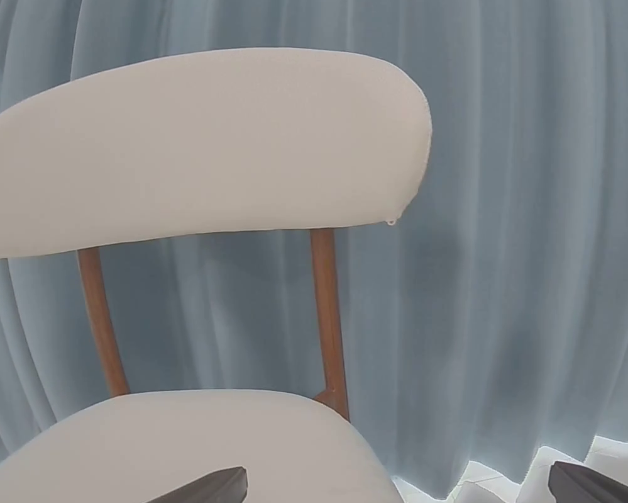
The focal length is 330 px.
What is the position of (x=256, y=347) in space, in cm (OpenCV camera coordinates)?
(-9.6, 15.0, 51.7)

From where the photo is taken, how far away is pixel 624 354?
1.569ft

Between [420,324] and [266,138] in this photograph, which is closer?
[266,138]

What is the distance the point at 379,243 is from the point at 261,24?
381 millimetres

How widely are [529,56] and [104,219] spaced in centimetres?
67.3

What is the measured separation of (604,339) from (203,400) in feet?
2.510

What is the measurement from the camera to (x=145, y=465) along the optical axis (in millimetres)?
236

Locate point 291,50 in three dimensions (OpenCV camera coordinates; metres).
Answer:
(-0.028, -0.196, 0.305)

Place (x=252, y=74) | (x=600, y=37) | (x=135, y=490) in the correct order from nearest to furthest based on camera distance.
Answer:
1. (x=135, y=490)
2. (x=252, y=74)
3. (x=600, y=37)

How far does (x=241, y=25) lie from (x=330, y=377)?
509 mm

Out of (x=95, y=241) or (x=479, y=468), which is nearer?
(x=95, y=241)

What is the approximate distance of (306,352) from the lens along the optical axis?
1.783 ft

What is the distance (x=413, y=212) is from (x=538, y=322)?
1.023ft

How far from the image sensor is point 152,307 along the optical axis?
1.813ft

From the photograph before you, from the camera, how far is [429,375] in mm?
522

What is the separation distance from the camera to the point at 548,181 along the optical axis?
472 mm

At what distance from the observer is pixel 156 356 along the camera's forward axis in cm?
55.2

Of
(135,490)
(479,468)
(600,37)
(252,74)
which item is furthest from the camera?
(479,468)

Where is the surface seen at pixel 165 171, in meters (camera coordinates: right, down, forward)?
(-0.150, -0.082, 0.327)

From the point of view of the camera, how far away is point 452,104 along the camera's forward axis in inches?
16.90

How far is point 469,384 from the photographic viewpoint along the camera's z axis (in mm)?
545

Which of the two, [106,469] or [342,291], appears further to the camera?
[342,291]

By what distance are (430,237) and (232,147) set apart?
1.047 ft
